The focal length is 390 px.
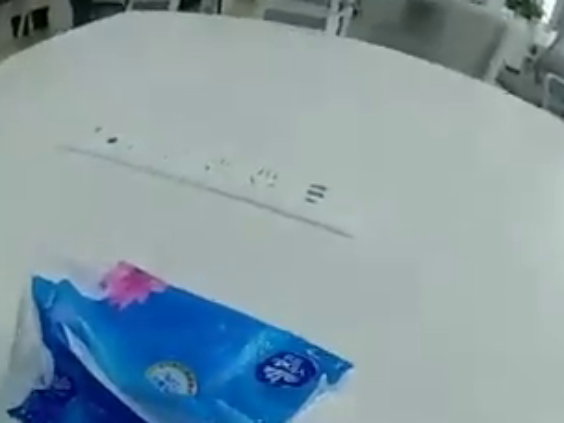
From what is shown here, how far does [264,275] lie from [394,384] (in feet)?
0.33

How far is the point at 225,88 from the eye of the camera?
46.1cm

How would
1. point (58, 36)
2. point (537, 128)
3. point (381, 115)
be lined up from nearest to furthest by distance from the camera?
point (381, 115)
point (537, 128)
point (58, 36)

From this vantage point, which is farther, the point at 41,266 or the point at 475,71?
the point at 475,71

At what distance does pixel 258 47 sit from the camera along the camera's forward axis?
24.38 inches

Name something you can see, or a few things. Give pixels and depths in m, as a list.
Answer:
- blue tissue pack (151, 394): 0.097 m
- table (457, 282): 0.250 m

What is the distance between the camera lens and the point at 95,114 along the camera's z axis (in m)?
0.40

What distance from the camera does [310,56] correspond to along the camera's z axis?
0.60 metres

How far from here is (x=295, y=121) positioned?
1.331ft

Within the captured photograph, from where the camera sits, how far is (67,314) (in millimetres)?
120

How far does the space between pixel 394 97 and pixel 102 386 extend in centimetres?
50.0

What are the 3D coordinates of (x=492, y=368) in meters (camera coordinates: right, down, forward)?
(0.128, 0.088, 0.198)

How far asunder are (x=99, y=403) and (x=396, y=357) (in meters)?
0.16

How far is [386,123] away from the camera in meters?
0.43

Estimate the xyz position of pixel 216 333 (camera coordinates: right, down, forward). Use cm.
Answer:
(-2.1, 3.8, 11.7)

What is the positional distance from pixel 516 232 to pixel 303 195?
0.20 metres

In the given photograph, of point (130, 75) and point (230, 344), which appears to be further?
point (130, 75)

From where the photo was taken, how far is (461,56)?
3.364 feet
